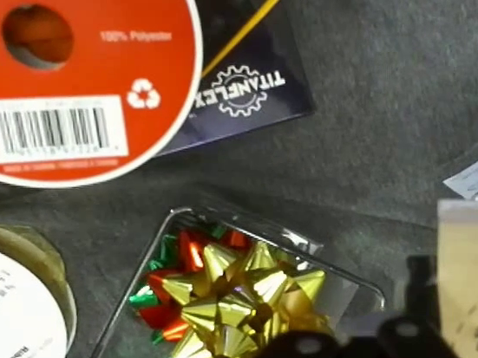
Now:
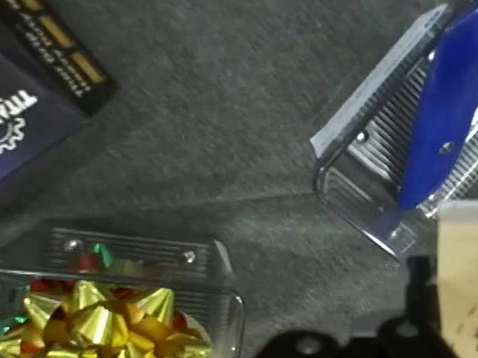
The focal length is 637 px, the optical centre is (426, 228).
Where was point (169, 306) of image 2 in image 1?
[318, 287]
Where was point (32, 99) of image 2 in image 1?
[281, 81]
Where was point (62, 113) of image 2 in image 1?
[293, 101]
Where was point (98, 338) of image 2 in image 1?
[267, 298]
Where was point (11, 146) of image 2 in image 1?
[247, 113]
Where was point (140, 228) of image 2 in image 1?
[269, 213]
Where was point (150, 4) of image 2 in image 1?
[359, 30]
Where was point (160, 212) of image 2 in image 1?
[291, 204]
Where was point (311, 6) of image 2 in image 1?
out of view
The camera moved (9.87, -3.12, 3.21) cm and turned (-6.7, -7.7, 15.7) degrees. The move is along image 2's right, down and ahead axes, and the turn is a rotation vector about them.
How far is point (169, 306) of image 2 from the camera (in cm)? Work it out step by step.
Same point in image 1: (318, 287)
Lens distortion: small
With the camera's turn undone = (318, 287) rotated by (6.7, 7.7, -15.7) degrees = (414, 228)
Shift in x = 414 − 169 = 245 px
Pixels from centre = 414 − 426 = -12 px
Depth = (focal length × move right − pixels from centre × move ahead) / shift = (637 × 9.87 − (-12) × 3.21) / 245 = (6287.19 − (-38.52)) / 245 = 6325.71 / 245 = 25.8 cm
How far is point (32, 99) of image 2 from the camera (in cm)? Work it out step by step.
Same point in image 1: (281, 81)
Lens distortion: small
With the camera's turn undone = (281, 81) rotated by (6.7, 7.7, -15.7) degrees = (320, 40)
Shift in x = 320 − 32 = 288 px
Pixels from centre = 320 − 426 = -106 px
Depth = (focal length × move right − pixels from centre × move ahead) / shift = (637 × 9.87 − (-106) × 3.21) / 288 = (6287.19 − (-340.26)) / 288 = 6627.45 / 288 = 23.0 cm
